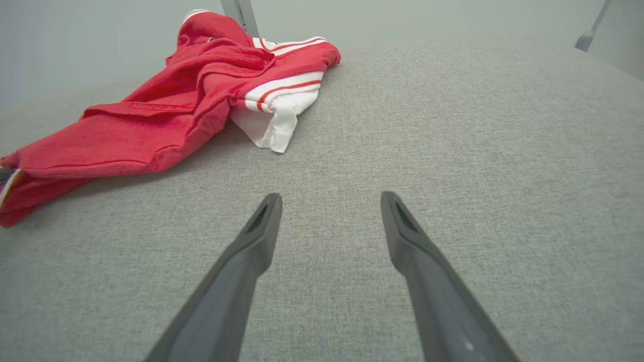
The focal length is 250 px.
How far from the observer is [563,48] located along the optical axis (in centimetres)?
31.2

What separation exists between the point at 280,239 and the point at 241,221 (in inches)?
1.25

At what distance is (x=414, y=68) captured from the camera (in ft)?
0.942

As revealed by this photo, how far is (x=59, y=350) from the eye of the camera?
133 millimetres

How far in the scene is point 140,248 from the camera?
0.539 feet

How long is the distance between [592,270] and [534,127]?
119mm

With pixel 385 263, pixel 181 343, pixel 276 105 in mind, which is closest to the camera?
pixel 181 343

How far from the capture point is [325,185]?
0.180 meters

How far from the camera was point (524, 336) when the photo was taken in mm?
116

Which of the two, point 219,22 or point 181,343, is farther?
point 219,22

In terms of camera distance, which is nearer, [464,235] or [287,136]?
[464,235]

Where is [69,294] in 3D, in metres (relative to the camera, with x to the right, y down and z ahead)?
(-0.162, 0.074, 0.151)

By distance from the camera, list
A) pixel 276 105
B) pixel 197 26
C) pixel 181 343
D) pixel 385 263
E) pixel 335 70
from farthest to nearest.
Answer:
pixel 197 26 → pixel 335 70 → pixel 276 105 → pixel 385 263 → pixel 181 343

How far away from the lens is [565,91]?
23.2cm

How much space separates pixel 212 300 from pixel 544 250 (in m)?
0.172

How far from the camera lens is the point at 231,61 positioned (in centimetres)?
25.4

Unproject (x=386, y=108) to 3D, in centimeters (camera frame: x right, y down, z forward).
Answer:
(6.2, -6.7, 23.4)

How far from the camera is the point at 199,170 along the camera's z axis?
20.2cm

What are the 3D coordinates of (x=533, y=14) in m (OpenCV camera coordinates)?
(0.586, -0.457, 0.653)

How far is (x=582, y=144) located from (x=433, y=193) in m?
0.130

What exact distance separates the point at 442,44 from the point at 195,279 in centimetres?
40.0

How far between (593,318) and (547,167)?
0.099 m

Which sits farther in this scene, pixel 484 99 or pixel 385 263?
pixel 484 99
